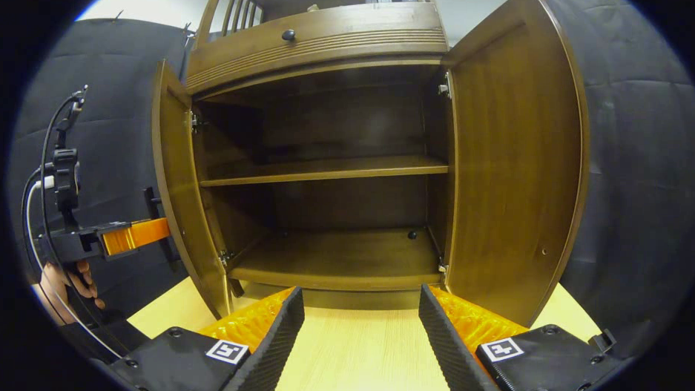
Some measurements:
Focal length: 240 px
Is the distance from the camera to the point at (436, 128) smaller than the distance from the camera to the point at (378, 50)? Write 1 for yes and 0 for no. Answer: 0
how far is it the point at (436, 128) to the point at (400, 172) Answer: The 3D distance between the point at (436, 128) and the point at (400, 172) comes to 18.3 cm.
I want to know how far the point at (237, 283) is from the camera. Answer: The depth of the point at (237, 283) is 57.4 cm.
